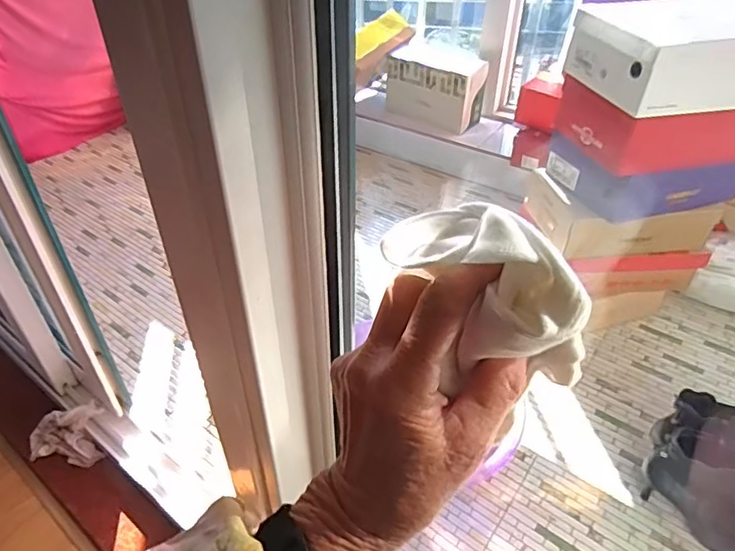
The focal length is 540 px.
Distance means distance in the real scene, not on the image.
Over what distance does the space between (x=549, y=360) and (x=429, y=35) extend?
83.58 inches

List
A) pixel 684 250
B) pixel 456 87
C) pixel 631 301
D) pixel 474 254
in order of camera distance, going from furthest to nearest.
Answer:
pixel 456 87 > pixel 631 301 > pixel 684 250 > pixel 474 254

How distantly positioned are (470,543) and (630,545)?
0.883 ft

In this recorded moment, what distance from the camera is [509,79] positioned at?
6.628 ft

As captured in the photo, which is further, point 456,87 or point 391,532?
point 456,87

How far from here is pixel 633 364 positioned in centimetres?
136.8

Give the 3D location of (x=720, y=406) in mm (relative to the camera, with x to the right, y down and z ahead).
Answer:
(583, 218, 1019)

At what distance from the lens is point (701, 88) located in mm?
989

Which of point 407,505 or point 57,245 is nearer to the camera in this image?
point 407,505

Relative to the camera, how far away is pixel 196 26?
0.702 ft

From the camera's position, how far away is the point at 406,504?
24.1 centimetres

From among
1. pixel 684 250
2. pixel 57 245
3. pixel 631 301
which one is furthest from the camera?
pixel 631 301

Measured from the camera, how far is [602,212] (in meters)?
1.198

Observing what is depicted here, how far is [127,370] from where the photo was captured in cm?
127.4

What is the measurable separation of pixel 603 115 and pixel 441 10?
1.209m

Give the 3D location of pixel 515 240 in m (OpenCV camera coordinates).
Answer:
(0.054, -0.014, 0.212)

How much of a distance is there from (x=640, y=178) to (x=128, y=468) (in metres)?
1.142

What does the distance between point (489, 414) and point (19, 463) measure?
1190 mm

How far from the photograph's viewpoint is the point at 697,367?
53.42 inches

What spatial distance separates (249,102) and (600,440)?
1153 mm

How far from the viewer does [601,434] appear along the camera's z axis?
3.964 feet

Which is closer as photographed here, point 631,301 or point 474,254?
point 474,254

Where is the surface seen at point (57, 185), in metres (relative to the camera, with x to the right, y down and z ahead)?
(-1.192, -0.344, 1.907)
